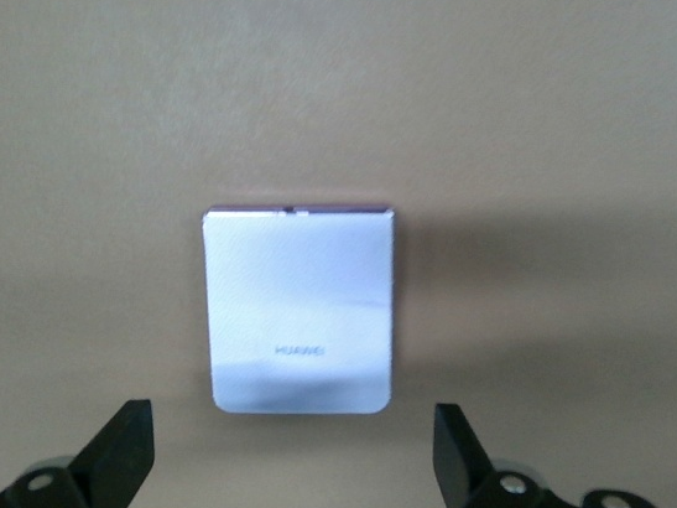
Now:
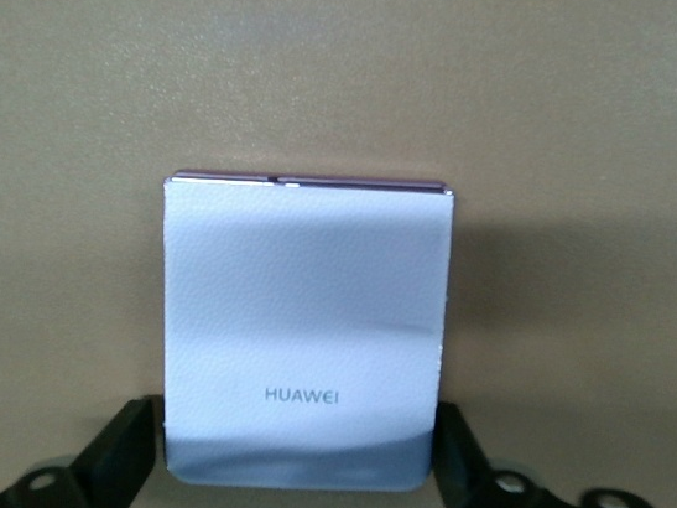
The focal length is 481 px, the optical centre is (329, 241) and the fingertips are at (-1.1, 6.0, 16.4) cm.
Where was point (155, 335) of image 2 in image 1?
[201, 316]
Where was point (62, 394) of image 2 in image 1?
[139, 360]
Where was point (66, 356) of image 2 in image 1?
[141, 334]
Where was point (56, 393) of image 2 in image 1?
[135, 359]
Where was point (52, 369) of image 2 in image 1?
[132, 344]
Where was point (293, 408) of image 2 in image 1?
[294, 359]
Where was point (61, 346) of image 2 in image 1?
[137, 327]
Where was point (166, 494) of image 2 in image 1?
[215, 421]
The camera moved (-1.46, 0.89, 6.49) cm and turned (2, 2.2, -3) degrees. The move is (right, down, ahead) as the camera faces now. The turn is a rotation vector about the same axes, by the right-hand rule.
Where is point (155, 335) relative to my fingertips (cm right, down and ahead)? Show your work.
In image 1: (201, 316)
Lens distortion: small
With the camera's turn undone = (201, 316) rotated by (-2, -2.2, 3) degrees = (176, 327)
Shift in x = 176 - 155 = 21 px
Pixels from centre = 176 - 329 = -153 px
Depth = (focal length * move right - pixels from centre * move ahead) / shift = (481 * (-1.46) - (-153) * 6.49) / 21 = (-702.26 - (-992.97)) / 21 = 290.71 / 21 = 13.8 cm
Right of the camera = (x - centre x) * depth / focal length = (155 - 329) * 13.8 / 481 = -5.0 cm
Down from the camera = (y - centre y) * depth / focal length = (335 - 241) * 13.8 / 481 = 2.7 cm
Offset = (right, down, depth) - fingertips = (-5.0, 2.7, 13.8) - (-1.1, 6.0, 16.4) = (-3.9, -3.3, -2.6) cm
Is that point where the fingertips would close? no
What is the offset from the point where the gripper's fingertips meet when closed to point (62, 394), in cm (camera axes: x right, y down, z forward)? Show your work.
In image 1: (139, 360)
Lens distortion: small
With the camera's turn undone = (139, 360) rotated by (-2, -2.2, 3) degrees = (109, 369)
Shift in x = 109 - 62 = 47 px
Pixels from centre = 109 - 329 = -220 px
Depth = (focal length * move right - pixels from centre * move ahead) / shift = (481 * (-1.46) - (-220) * 6.49) / 47 = (-702.26 - (-1427.8)) / 47 = 725.54 / 47 = 15.4 cm
Right of the camera = (x - centre x) * depth / focal length = (62 - 329) * 15.4 / 481 = -8.5 cm
Down from the camera = (y - centre y) * depth / focal length = (394 - 241) * 15.4 / 481 = 4.9 cm
Offset = (right, down, depth) - fingertips = (-8.5, 4.9, 15.4) - (-1.1, 6.0, 16.4) = (-7.4, -1.1, -1.0) cm
Is that point where the fingertips would close? no
